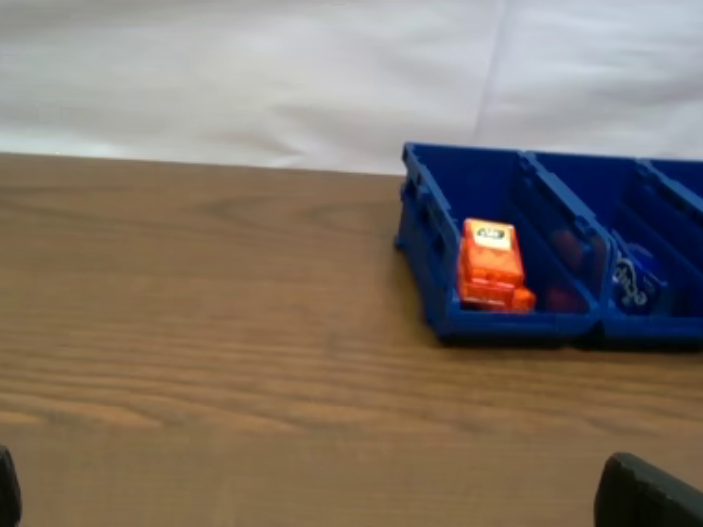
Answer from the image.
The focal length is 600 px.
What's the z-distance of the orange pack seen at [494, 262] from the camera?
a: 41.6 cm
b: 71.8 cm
a

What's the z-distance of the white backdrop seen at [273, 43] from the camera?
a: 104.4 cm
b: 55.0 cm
b

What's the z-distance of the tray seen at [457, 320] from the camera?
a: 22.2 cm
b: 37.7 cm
b

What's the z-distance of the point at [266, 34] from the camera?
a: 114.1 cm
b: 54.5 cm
b

